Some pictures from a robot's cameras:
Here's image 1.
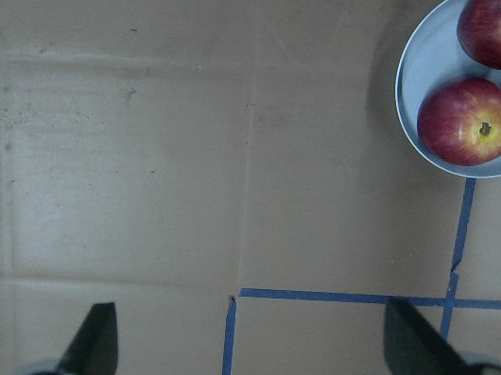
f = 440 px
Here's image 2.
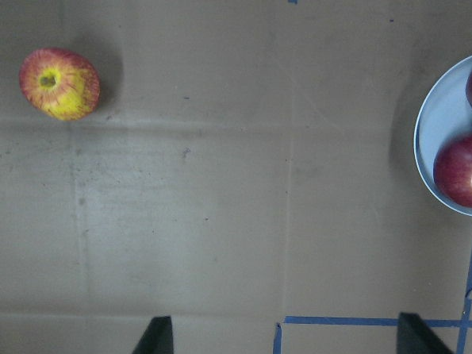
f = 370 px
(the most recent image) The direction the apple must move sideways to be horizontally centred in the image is right.
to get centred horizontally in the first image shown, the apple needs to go left.
